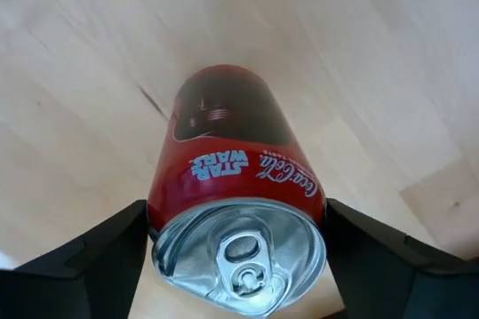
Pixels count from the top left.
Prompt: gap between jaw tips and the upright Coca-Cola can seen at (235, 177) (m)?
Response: 0.030

